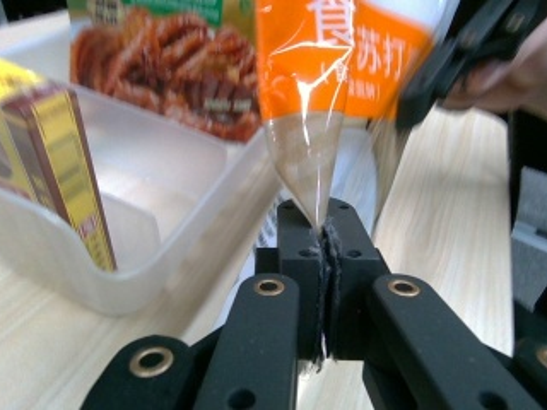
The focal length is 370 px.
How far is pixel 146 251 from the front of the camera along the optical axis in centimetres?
20.6

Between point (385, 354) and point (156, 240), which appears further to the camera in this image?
point (156, 240)

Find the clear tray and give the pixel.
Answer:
(175, 180)

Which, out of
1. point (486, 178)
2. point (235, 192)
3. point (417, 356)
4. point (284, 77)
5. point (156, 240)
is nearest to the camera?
point (417, 356)

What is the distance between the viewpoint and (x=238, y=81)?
30.8 cm

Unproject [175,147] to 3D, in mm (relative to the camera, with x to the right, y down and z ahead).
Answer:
(-69, -40, 262)

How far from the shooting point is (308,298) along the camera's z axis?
8.1 centimetres

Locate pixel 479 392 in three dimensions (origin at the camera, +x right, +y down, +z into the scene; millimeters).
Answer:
(27, 24, 48)

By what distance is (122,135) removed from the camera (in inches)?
10.76

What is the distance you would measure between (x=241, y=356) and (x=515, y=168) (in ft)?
1.405

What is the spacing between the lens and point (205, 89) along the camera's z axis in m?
0.301

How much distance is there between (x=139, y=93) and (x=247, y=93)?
0.087 m

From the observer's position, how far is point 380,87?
15.6 cm

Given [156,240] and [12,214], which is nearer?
[12,214]

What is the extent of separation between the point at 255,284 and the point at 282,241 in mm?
19

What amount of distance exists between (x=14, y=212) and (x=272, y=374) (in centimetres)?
14.7

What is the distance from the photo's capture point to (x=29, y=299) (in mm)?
211

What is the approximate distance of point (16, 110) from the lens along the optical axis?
130 millimetres
